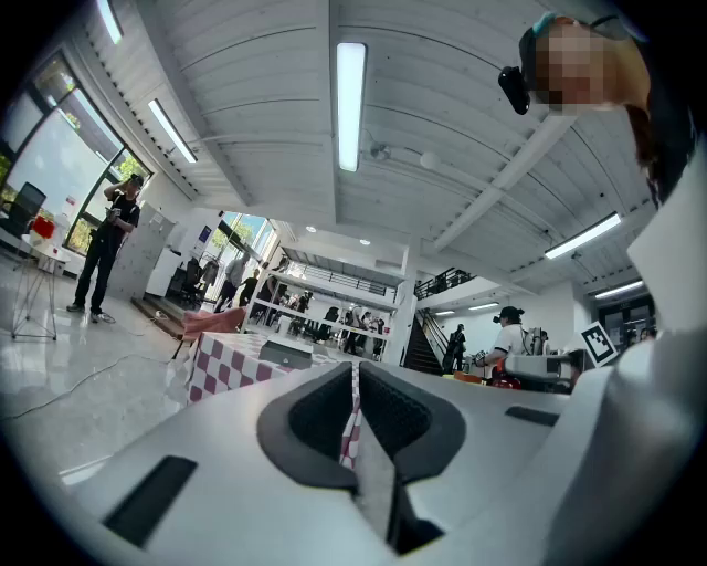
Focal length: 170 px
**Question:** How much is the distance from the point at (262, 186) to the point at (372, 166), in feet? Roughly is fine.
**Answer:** 7

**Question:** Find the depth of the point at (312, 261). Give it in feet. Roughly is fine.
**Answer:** 9

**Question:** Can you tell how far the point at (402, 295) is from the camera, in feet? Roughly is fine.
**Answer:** 9

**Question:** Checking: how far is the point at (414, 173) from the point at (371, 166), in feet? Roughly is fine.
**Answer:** 2

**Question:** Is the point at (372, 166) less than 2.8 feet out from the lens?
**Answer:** no

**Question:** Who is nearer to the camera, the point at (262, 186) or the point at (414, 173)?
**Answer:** point at (414, 173)

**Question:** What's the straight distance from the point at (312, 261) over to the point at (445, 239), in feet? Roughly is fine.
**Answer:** 7

